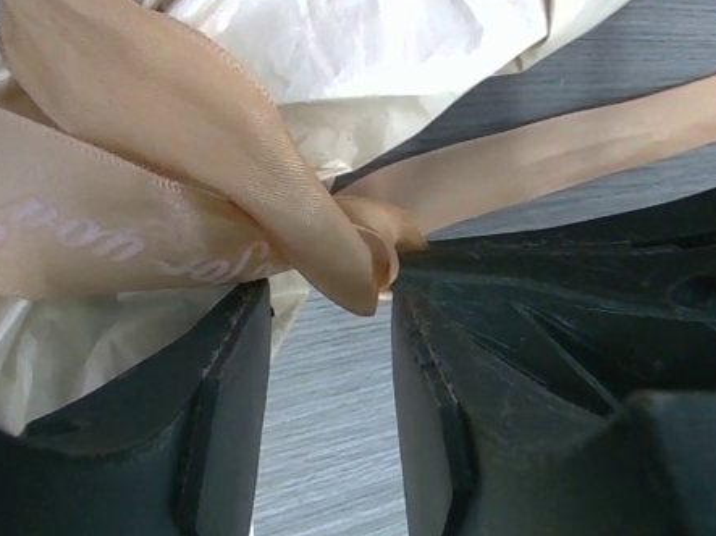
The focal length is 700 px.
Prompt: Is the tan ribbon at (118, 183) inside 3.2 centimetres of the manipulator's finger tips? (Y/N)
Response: N

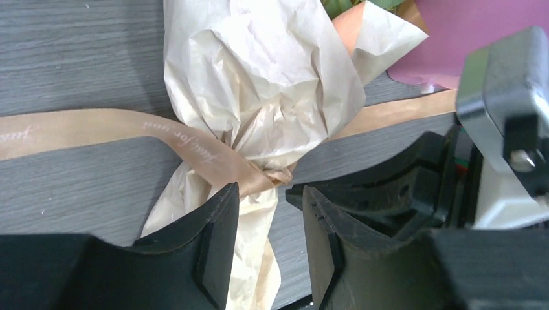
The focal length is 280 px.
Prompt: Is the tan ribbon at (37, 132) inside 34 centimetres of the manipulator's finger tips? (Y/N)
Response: Y

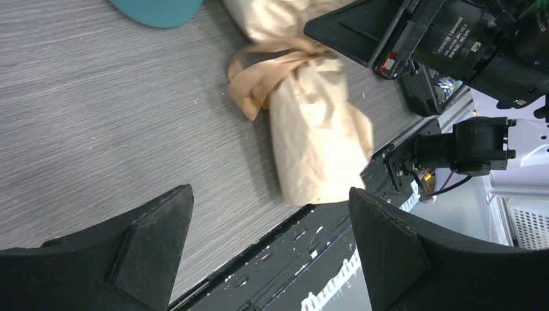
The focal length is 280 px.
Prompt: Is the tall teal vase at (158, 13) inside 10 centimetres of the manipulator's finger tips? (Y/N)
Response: N

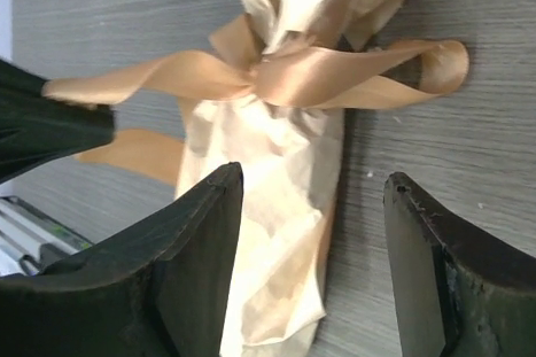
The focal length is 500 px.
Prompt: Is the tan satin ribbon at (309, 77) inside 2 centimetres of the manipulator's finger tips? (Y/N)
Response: N

